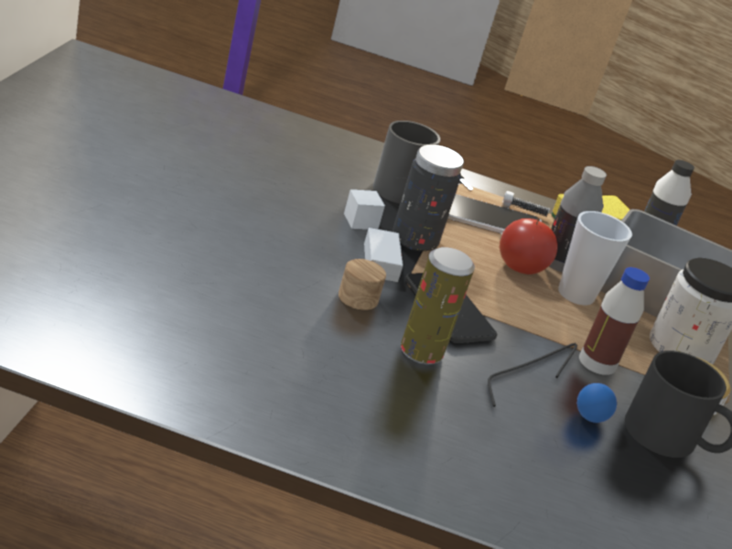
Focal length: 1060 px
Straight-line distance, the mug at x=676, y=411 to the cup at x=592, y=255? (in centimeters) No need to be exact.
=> 28 cm
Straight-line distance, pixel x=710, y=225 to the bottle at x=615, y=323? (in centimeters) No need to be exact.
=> 264 cm
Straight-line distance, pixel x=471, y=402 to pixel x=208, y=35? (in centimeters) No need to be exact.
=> 317 cm
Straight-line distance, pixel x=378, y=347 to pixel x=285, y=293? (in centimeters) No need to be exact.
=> 14 cm
